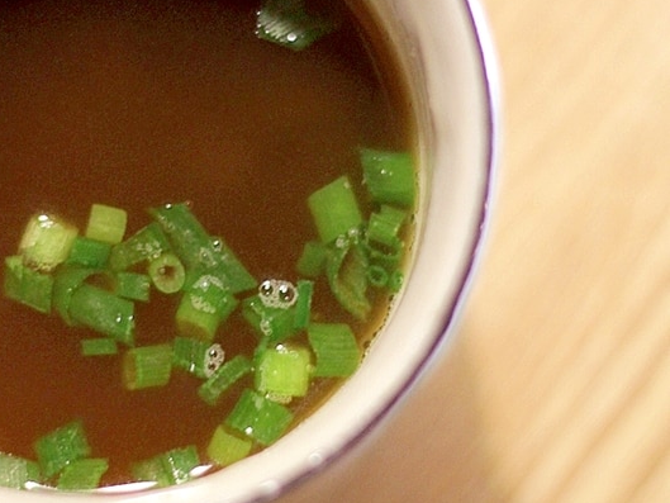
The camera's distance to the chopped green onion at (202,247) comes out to 18.6 centimeters.
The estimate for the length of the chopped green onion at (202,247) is 1.4 centimeters.
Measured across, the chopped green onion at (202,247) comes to 0.5 centimeters.
